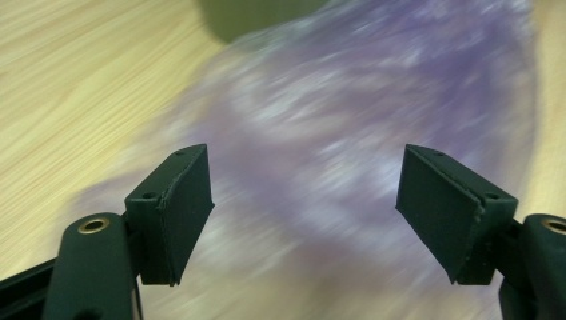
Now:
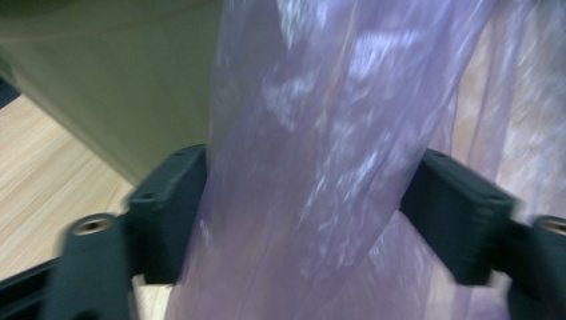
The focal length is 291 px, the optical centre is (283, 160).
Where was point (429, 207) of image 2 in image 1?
on the gripper
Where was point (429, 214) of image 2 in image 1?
on the gripper
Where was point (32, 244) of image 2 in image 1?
[108, 42]
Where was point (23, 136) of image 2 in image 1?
out of view
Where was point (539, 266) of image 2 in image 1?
on the gripper
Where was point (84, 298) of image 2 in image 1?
on the gripper
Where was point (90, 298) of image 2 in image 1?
on the gripper
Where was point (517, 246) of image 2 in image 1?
on the gripper
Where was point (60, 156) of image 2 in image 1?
out of view
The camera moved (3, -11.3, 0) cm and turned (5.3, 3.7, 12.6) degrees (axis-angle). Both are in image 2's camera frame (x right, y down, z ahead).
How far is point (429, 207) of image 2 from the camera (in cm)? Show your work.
Same point in image 1: it moves with the camera, so can't triangulate
Depth ≈ 8.3 cm
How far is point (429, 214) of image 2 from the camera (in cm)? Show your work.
Same point in image 1: it moves with the camera, so can't triangulate
Depth ≈ 8.3 cm
